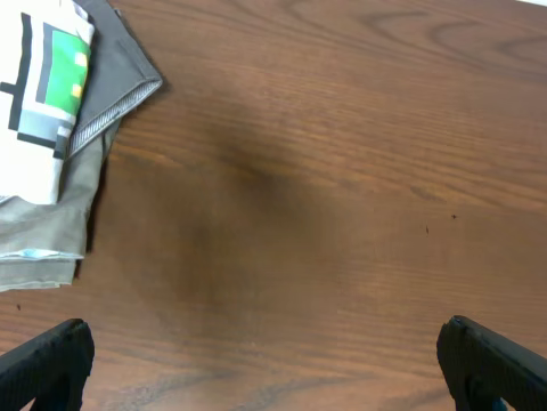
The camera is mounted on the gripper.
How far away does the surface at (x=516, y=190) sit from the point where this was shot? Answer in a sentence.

It's roughly 42.9cm from the lens.

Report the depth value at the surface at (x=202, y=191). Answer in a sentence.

It's roughly 36.1cm from the lens.

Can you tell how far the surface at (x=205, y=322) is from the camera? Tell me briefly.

Somewhere near 31.7cm.

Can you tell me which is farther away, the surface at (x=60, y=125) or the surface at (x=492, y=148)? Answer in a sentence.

The surface at (x=492, y=148) is the farther one.

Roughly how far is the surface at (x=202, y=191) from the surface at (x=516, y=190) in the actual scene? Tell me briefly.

Roughly 35.7cm in a straight line.

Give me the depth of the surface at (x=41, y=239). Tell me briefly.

27.9cm.

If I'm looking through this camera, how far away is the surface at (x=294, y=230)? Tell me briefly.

Roughly 36.2cm.

